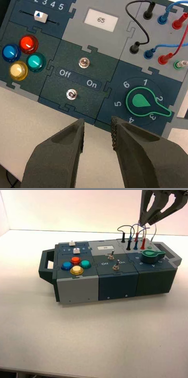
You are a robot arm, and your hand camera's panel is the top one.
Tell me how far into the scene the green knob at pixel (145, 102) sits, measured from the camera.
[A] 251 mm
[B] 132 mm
A

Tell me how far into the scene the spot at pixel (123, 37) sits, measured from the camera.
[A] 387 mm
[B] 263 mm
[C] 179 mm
B

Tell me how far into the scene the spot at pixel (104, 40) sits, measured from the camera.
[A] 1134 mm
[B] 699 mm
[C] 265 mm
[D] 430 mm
C

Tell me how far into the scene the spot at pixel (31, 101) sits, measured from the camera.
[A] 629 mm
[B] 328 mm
B

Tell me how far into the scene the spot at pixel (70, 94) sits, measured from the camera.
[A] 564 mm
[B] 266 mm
B

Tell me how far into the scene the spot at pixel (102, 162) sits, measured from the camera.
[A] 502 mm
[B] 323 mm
B

